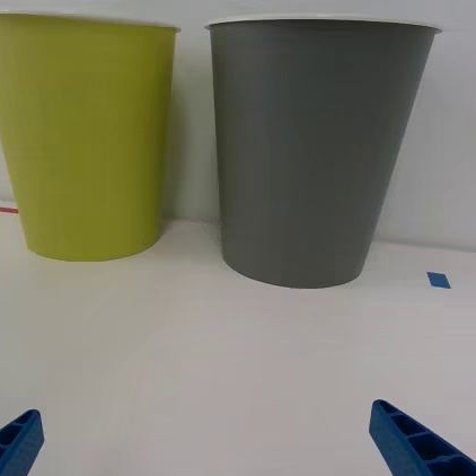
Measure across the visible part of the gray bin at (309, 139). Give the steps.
Real size ≈ 22.9 cm
Edges: (317, 287), (323, 18)
Apparent size = √((323 - 317)² + (287 - 18)²) = 269 px
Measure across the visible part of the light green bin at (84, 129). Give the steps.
Real size ≈ 23.0 cm
Edges: (52, 257), (73, 16)
Apparent size = √((73 - 52)² + (257 - 16)²) = 242 px
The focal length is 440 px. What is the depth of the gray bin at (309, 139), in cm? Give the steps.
Depth = focal length · real size / apparent size = 440 · 22.9 / 269 = 37.5 cm
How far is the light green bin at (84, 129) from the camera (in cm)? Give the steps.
Depth = focal length · real size / apparent size = 440 · 23.0 / 242 = 41.8 cm
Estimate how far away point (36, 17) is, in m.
0.350
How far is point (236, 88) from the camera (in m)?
0.374
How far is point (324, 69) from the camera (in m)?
0.334
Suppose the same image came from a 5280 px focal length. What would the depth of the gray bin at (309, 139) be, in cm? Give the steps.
Depth = focal length · real size / apparent size = 5280 · 22.9 / 269 = 449.5 cm
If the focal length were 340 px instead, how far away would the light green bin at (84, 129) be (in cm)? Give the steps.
Depth = focal length · real size / apparent size = 340 · 23.0 / 242 = 32.3 cm
